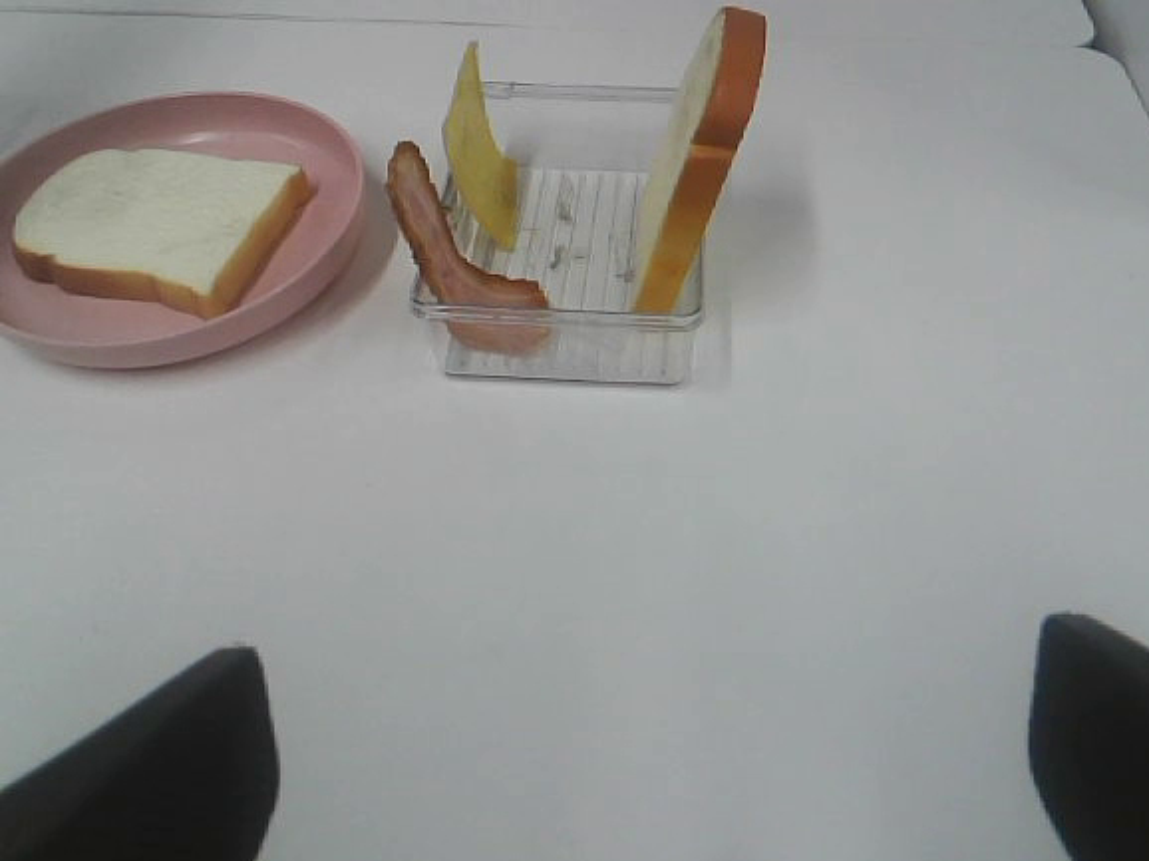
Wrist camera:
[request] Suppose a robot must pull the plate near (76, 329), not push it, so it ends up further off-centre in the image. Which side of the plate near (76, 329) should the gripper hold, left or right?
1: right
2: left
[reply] 2: left
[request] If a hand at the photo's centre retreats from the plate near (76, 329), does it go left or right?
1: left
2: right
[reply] 2: right
